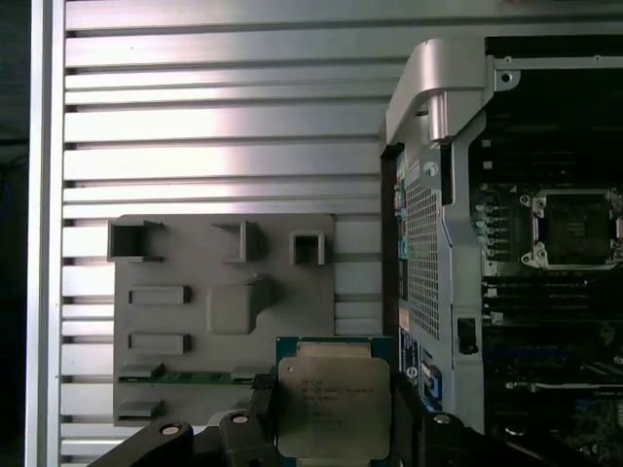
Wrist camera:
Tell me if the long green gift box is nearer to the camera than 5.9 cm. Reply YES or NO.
long green gift box not found
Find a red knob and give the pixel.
not in this picture
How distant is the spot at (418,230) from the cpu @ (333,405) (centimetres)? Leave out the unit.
17.7
